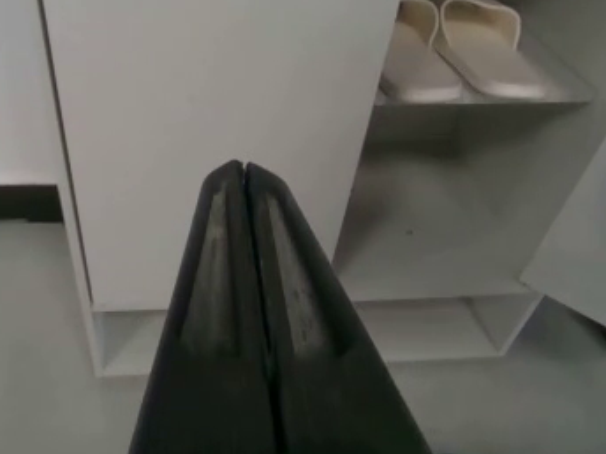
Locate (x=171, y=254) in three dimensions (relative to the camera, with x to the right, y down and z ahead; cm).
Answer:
(-13.6, 2.8, 57.6)

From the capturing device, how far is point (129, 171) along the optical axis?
490mm

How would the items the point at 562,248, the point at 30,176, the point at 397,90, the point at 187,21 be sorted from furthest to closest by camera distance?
1. the point at 30,176
2. the point at 562,248
3. the point at 397,90
4. the point at 187,21

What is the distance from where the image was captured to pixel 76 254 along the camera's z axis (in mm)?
540

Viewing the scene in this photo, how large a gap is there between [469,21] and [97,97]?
46.0 cm

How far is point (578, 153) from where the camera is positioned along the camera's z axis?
2.192 feet

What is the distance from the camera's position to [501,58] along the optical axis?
0.66 metres

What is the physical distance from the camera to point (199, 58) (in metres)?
0.43

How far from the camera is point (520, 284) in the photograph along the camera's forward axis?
0.77 metres

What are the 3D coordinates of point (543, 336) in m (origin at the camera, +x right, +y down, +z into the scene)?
(0.340, 0.159, 0.910)

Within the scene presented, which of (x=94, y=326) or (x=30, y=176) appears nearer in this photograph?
(x=94, y=326)

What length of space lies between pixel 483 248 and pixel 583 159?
193 millimetres

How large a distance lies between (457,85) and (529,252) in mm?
256

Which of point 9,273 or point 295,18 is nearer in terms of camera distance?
point 295,18

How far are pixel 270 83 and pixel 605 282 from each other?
469mm

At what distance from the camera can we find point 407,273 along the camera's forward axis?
768mm

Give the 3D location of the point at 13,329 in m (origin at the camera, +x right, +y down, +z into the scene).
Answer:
(-0.411, 0.148, 0.760)

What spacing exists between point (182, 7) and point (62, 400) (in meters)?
0.54

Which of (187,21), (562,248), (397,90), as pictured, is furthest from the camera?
(562,248)

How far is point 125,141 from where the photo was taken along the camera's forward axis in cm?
46.8

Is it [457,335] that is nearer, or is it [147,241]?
[147,241]

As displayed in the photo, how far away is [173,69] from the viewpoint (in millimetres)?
434

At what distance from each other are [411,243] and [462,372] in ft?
0.65
